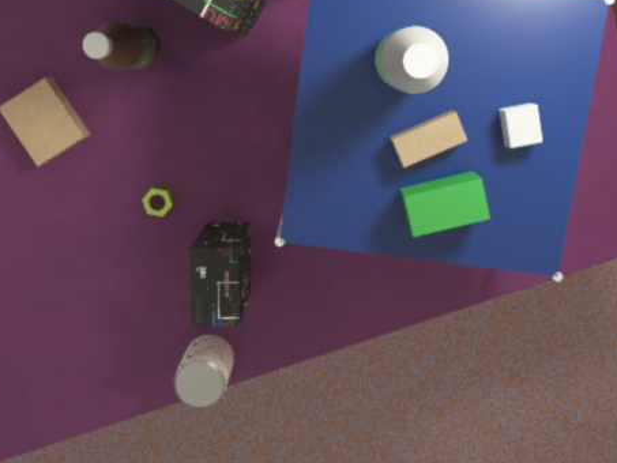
How far away from the viewer does the point at column 143, row 202 sit? Use meters. Leave out the unit.
1.21
Which one is closer to the lens, the point at column 275, row 172 or the bottle at pixel column 412, row 60, in this image?
bottle at pixel column 412, row 60
hey which is further back, the box at pixel column 219, row 274 or the point at column 315, row 106
box at pixel column 219, row 274
Between the point at column 286, row 422 and the block at pixel column 520, row 125, which is nearer the lens?
block at pixel column 520, row 125
